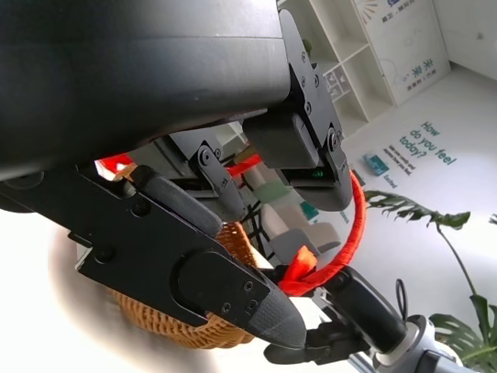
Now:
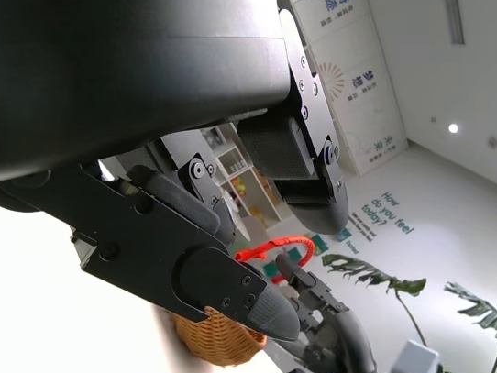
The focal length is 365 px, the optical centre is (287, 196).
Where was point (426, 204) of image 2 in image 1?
[470, 132]
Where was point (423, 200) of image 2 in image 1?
[466, 128]
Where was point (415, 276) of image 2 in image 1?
[458, 209]
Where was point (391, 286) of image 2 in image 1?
[432, 220]
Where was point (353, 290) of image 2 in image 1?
[392, 225]
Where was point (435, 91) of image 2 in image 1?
[483, 1]
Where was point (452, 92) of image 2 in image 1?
out of view
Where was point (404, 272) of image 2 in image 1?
[446, 206]
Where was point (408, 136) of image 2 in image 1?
[450, 57]
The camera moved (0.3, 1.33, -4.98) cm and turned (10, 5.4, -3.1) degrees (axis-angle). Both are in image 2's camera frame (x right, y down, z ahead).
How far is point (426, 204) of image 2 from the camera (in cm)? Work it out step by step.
Match in image 1: (470, 132)
Lens distortion: small
Corrected for the turn = (470, 132) rotated by (-10, -5.4, 3.1) degrees = (428, 206)
Parallax in x = 428 − 426 = 2 px, too small to triangulate
Depth by eye ≈ 353.6 cm
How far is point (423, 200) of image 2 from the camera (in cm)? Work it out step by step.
Match in image 1: (466, 128)
Lens distortion: small
Corrected for the turn = (466, 128) rotated by (-10, -5.4, 3.1) degrees = (424, 202)
Parallax in y = 202 − 200 = 2 px, too small to triangulate
Depth by eye ≈ 360.7 cm
